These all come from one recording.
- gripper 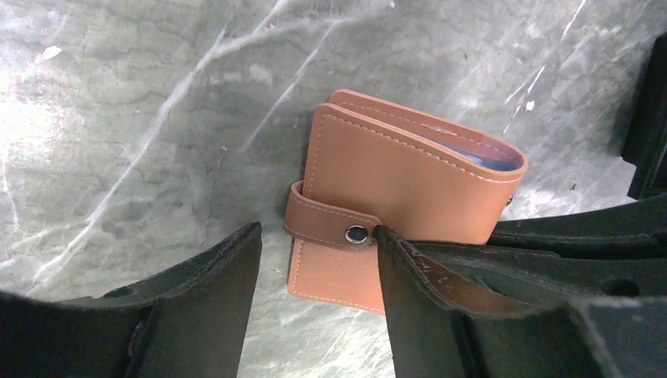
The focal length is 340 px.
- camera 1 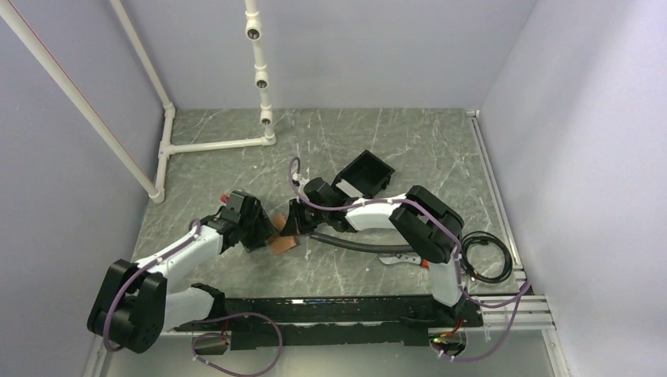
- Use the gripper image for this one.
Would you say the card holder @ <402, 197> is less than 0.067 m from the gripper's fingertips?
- Yes
